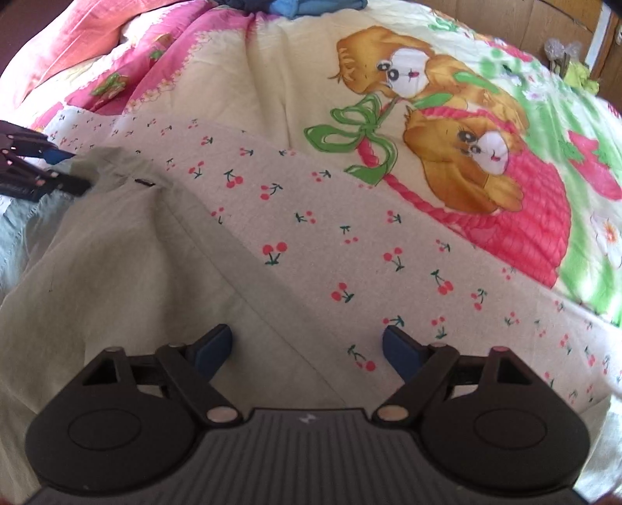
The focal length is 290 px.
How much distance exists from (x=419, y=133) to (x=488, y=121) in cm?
8.7

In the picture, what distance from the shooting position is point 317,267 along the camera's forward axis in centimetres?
16.4

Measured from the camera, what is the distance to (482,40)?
0.421 m

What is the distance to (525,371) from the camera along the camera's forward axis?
0.211ft

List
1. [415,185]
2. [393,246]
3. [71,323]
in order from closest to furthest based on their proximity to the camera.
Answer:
[71,323] < [393,246] < [415,185]

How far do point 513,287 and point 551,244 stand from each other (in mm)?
63

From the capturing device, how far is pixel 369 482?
0.116 ft

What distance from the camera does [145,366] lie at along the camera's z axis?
0.249 feet

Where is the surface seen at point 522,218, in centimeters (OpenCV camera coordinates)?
(17.8, -3.4, 18.9)

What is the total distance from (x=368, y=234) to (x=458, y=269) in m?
0.068

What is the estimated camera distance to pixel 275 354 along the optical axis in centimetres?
12.8

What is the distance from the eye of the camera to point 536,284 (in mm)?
171

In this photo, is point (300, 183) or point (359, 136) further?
point (359, 136)

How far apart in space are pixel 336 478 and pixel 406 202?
201 millimetres

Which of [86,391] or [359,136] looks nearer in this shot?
[86,391]

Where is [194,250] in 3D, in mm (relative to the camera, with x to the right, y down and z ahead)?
(-64, -5, 160)

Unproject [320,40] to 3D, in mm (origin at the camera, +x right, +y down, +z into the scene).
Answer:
(21, -331, 348)

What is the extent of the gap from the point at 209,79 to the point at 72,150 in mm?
190

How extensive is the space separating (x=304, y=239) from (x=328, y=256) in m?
0.017

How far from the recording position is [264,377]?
0.122m

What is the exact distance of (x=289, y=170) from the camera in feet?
0.651

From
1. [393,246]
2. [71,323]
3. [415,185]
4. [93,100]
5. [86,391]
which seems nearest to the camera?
[86,391]

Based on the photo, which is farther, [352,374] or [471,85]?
[471,85]
